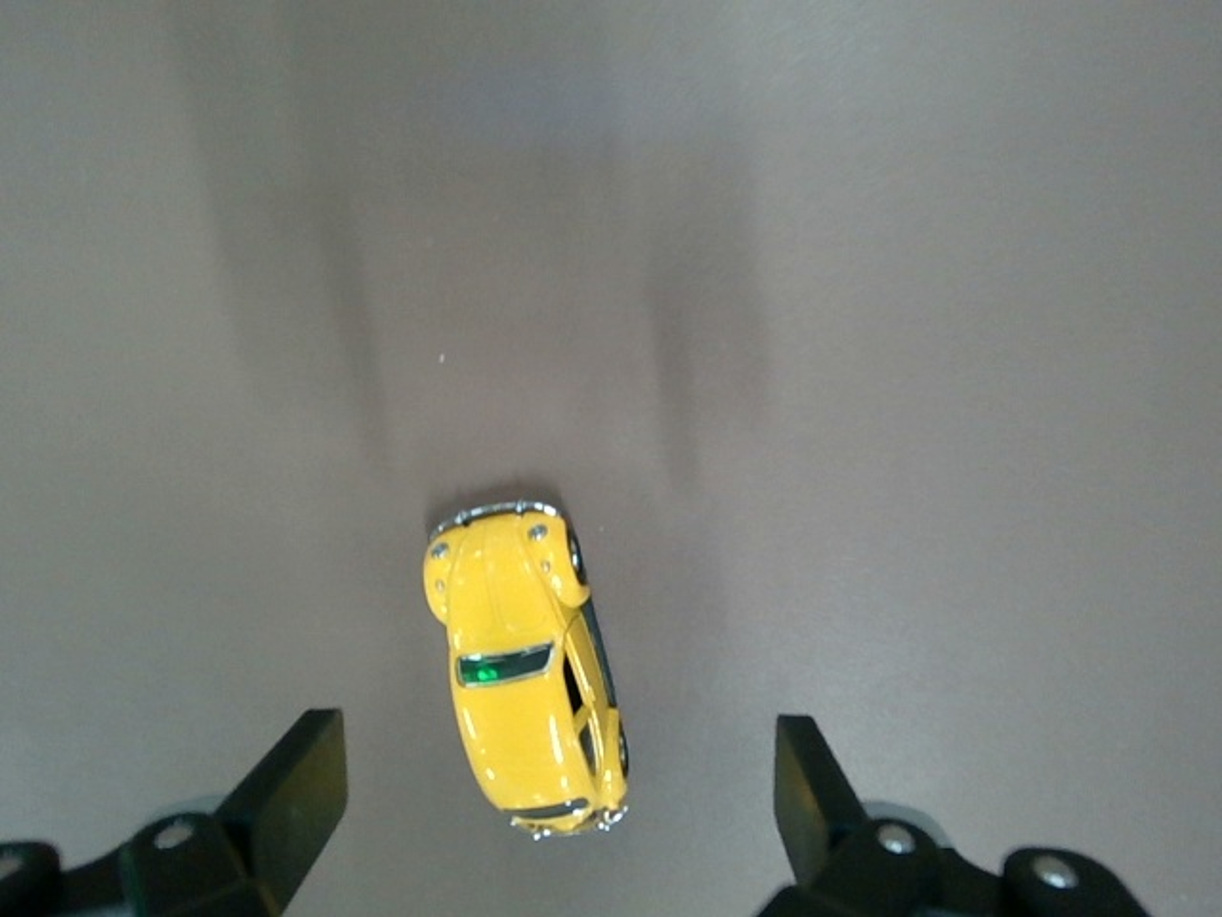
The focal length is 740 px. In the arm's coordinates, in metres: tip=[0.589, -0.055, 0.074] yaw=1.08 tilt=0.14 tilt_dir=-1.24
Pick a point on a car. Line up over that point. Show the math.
Car: pixel (524, 667)
Going straight down, the gripper lands at: (602, 596)
Offset right in the image ≈ -0.019 m
Offset up in the image ≈ -0.007 m
Image right, in the arm's axes = (cos(yaw), sin(yaw)) = (cos(1.08), sin(1.08)) = (0.471, 0.882)
Image up, in the arm's axes = (-sin(yaw), cos(yaw)) = (-0.882, 0.471)
Move = offset right × image right + offset up × image up = -0.019 × (0.471, 0.882) + (-0.007) × (-0.882, 0.471) = (-0.003, -0.020) m
Goal = tip + move = (0.589, -0.055) + (-0.003, -0.020) = (0.586, -0.075) m
Distance to move = √((-0.003)² + (-0.020)²) = 0.02022 m
Lined up already (within 0.02 m)? 0.02022 ≥ 0.02, so no
